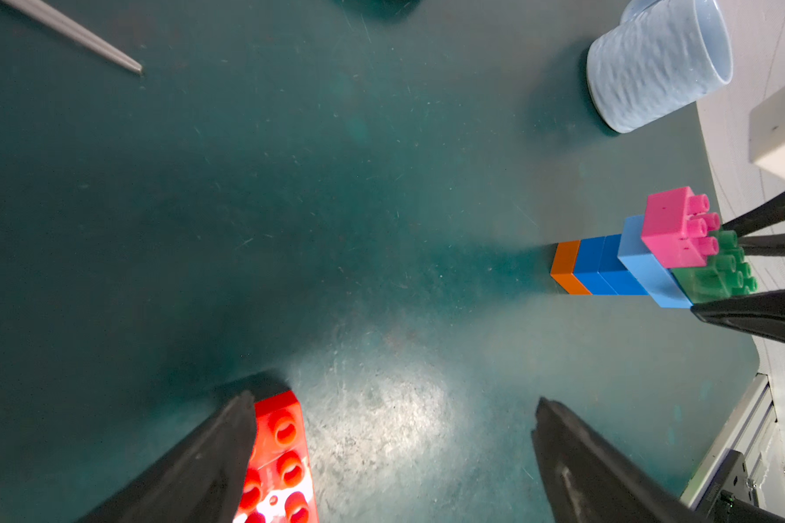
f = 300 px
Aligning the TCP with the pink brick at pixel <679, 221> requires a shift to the right.
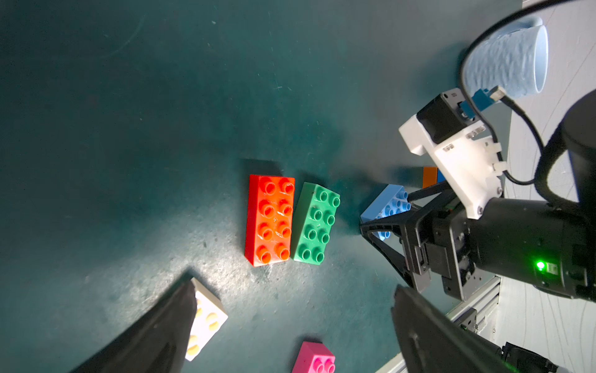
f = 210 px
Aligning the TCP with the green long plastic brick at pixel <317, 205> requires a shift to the right.
